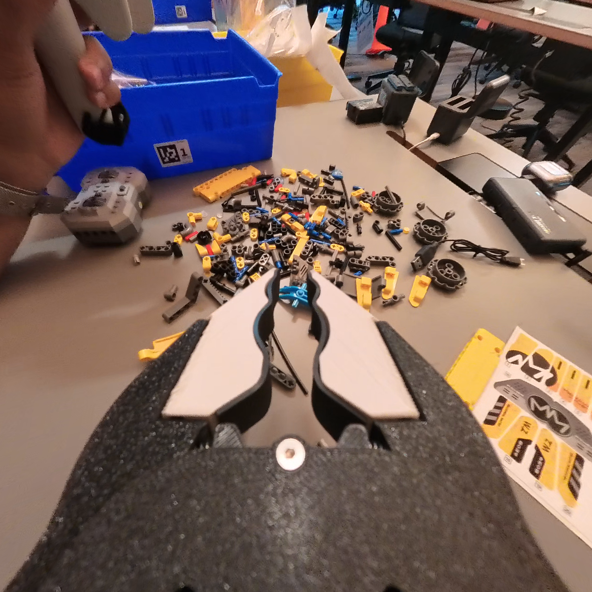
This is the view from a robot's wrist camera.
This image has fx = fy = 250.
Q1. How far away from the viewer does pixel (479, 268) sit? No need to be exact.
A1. 0.28 metres

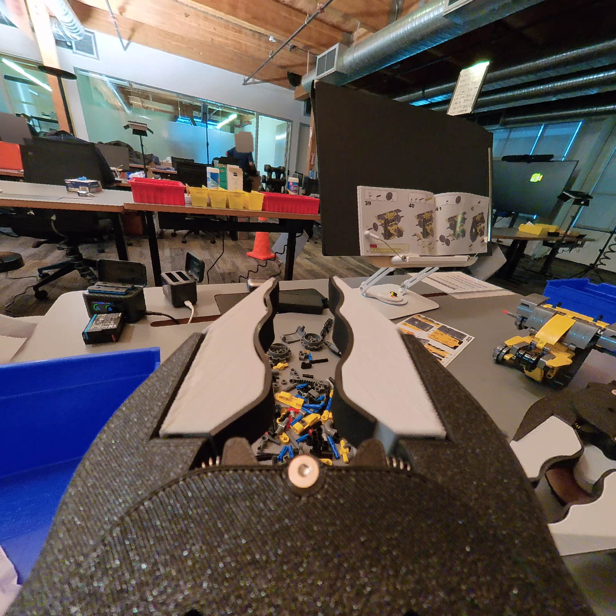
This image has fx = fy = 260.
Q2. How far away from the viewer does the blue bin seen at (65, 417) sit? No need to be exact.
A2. 0.22 metres

